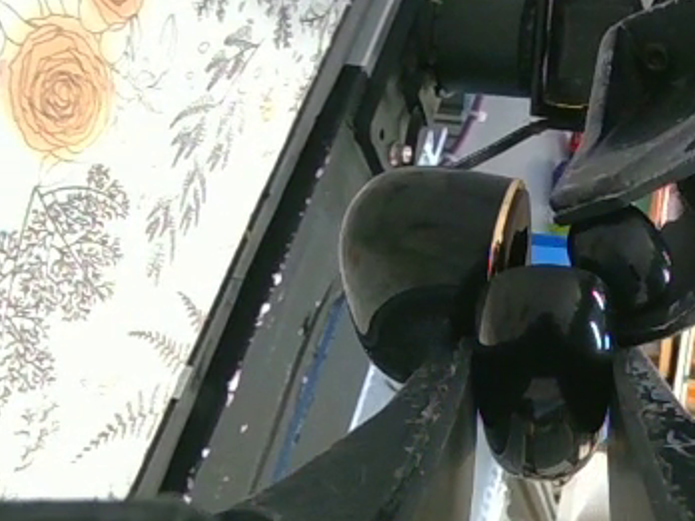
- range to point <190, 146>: 32.7 cm.
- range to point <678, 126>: 13.6 cm.
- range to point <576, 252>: 13.4 cm.
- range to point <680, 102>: 16.2 cm.
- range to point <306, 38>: 39.3 cm.
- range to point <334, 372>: 45.2 cm.
